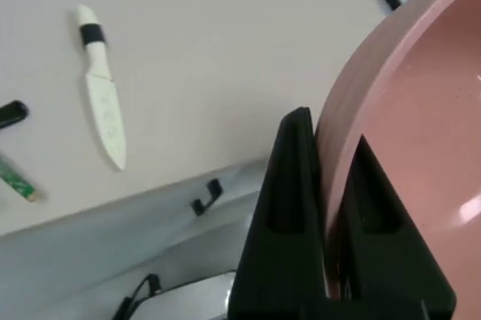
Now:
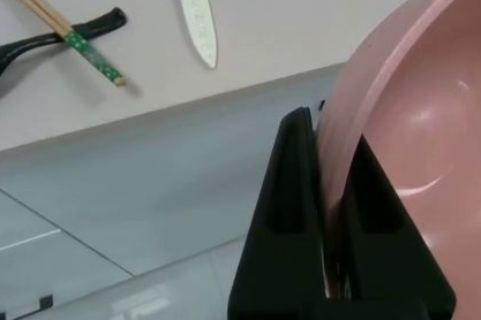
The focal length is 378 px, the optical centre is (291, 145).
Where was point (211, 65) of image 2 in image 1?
[122, 167]
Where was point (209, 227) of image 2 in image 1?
[69, 281]
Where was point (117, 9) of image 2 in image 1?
[17, 102]
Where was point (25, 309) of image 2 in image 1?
out of view
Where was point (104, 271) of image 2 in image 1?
out of view
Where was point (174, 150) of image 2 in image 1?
[64, 234]
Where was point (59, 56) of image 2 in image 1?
out of view
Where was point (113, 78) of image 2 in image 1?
[26, 194]
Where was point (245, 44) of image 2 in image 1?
[153, 144]
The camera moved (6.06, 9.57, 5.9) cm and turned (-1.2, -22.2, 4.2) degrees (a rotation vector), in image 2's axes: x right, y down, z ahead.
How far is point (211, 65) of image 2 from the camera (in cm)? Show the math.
Same point in image 1: (122, 167)
Lens distortion: small
With the camera's turn undone = (122, 167) rotated by (1.2, 22.2, -4.2) degrees = (280, 164)
Disparity in y = 164 - 65 = 99 px
Pixels from centre = 164 - 145 = 19 px
Depth = (focal length × move down - pixels from centre × move ahead) / disparity = (378 × 9.57 - 19 × 5.9) / 99 = (3617.46 - 112.1) / 99 = 3505.36 / 99 = 35.4 cm
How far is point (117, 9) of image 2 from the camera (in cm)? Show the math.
Same point in image 1: (17, 102)
Lens distortion: small
With the camera's turn undone = (17, 102) rotated by (1.2, 22.2, -4.2) degrees = (196, 114)
Disparity in y = 114 - 9 = 105 px
Pixels from centre = 114 - 145 = -31 px
Depth = (focal length × move down - pixels from centre × move ahead) / disparity = (378 × 9.57 - (-31) × 5.9) / 105 = (3617.46 - (-182.9)) / 105 = 3800.36 / 105 = 36.2 cm
